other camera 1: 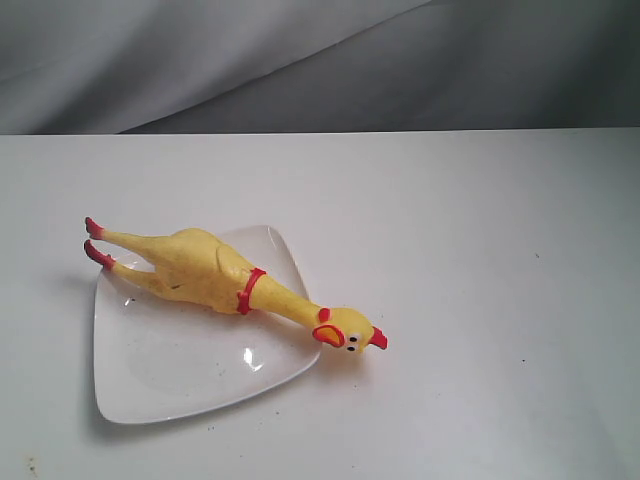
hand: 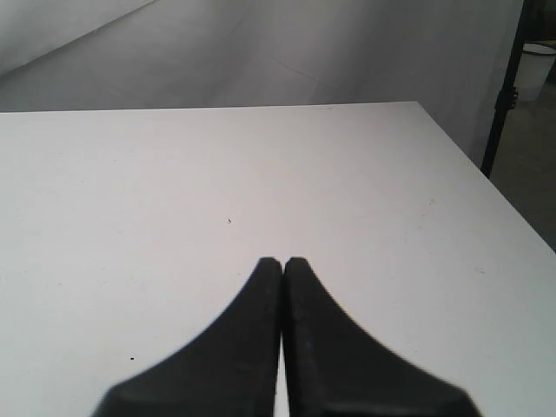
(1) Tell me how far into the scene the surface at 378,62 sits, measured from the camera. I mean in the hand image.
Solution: ~31.3 inches
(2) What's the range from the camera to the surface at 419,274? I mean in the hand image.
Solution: ~14.6 inches
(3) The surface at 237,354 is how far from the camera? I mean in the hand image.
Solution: ~2.7 inches
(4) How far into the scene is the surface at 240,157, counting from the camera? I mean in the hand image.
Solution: ~21.0 inches
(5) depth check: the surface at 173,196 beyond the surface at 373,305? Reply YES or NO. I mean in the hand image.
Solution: YES
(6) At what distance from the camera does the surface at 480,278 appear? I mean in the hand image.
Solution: ~14.6 inches
